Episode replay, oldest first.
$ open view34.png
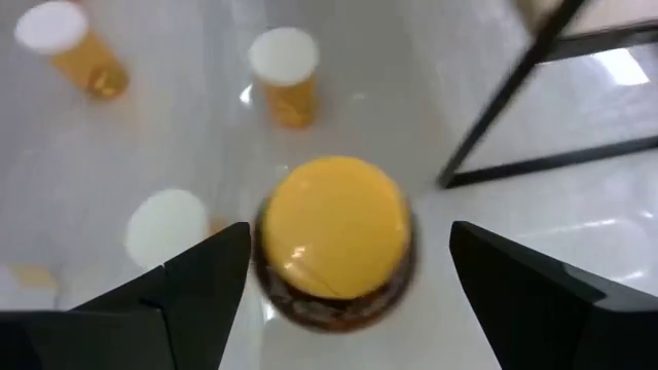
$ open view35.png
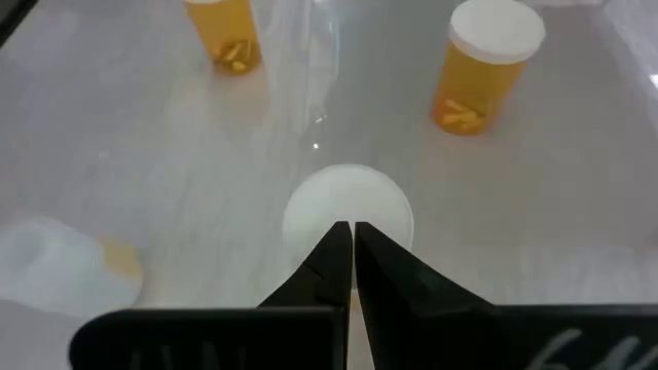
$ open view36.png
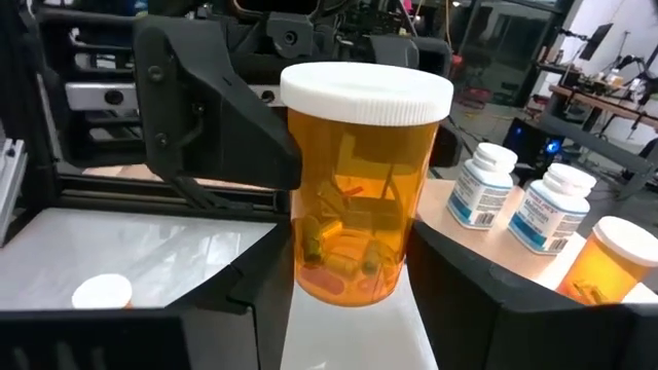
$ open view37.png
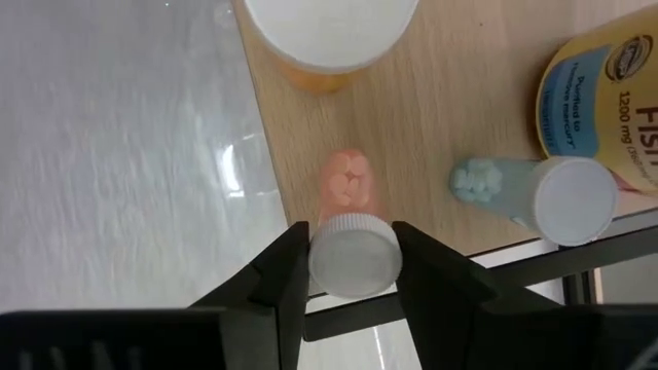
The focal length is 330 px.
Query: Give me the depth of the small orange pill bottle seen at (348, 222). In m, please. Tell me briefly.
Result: Close to 0.097 metres.
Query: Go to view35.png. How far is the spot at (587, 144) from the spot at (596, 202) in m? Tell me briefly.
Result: 0.041 metres
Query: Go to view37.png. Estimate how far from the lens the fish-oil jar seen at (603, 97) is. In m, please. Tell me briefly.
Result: It's 0.120 metres away.
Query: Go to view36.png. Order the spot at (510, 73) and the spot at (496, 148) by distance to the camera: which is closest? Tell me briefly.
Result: The spot at (496, 148) is in front.
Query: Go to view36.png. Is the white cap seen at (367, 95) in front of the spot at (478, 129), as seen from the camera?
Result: yes
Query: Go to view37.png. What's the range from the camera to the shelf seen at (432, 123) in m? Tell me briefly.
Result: I'd say 0.164 metres.
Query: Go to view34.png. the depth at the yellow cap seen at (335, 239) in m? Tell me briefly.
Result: The depth is 0.115 metres.
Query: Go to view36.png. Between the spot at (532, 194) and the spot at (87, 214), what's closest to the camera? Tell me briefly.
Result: That's the spot at (532, 194).
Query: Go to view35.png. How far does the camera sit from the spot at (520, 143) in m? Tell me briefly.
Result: It's roughly 0.210 metres from the lens.
